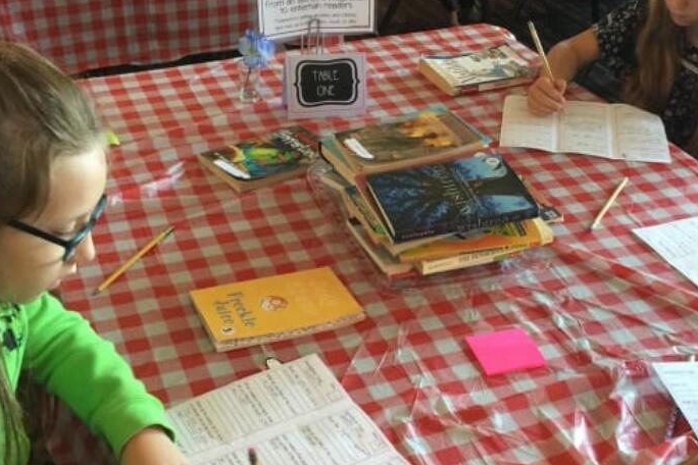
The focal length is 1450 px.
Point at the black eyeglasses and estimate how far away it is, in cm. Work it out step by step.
Pixel: (64, 240)
Endpoints: (10, 227), (99, 219)
Size in the image = √((99 - 10)² + (227 - 219)²) = 89 px
Real size ≈ 8.6 cm
Depth = focal length · real size / size in the image = 1450 · 8.6 / 89 = 140.1 cm
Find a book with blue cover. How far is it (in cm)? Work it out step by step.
Pixel: (450, 197)
Endpoints: (374, 203), (529, 192)
Size in the image = √((529 - 374)² + (203 - 192)²) = 155 px
Real size ≈ 18.9 cm
Depth = focal length · real size / size in the image = 1450 · 18.9 / 155 = 176.8 cm
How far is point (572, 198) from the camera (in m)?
1.923
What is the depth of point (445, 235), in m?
1.721
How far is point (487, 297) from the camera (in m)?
1.717
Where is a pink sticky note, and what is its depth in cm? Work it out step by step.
Pixel: (505, 352)
Endpoints: (464, 340), (546, 361)
Size in the image = √((546 - 464)² + (361 - 340)²) = 85 px
Real size ≈ 9.4 cm
Depth = focal length · real size / size in the image = 1450 · 9.4 / 85 = 160.4 cm
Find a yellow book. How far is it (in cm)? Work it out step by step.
Pixel: (275, 308)
Endpoints: (201, 316), (354, 298)
Size in the image = √((354 - 201)² + (316 - 298)²) = 154 px
Real size ≈ 17.8 cm
Depth = focal length · real size / size in the image = 1450 · 17.8 / 154 = 167.6 cm
